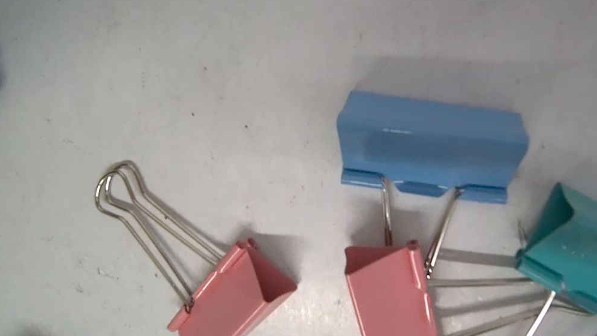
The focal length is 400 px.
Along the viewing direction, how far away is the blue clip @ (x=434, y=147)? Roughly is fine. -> 12 centimetres
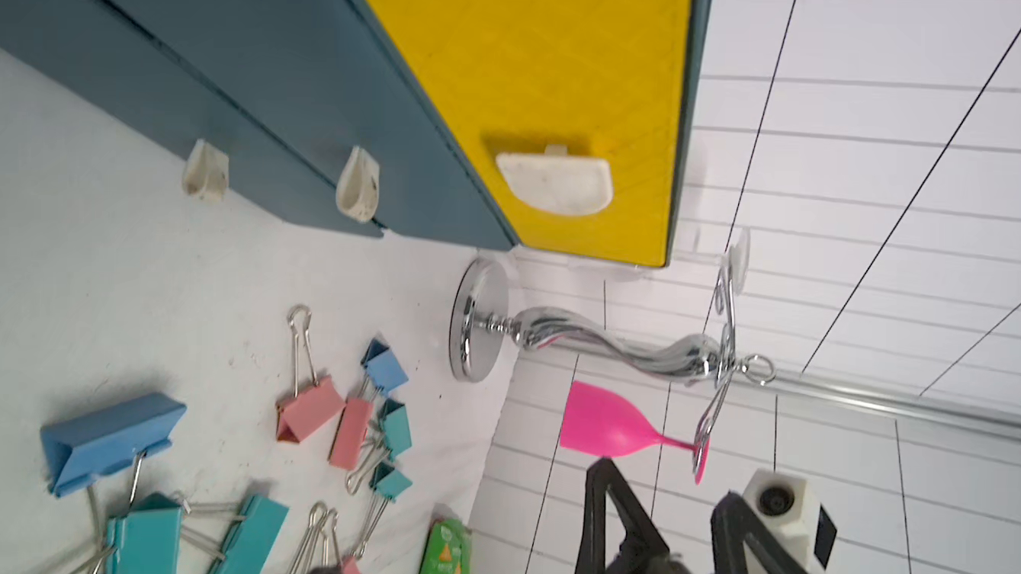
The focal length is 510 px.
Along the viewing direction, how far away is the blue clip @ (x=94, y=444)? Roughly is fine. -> 21 centimetres
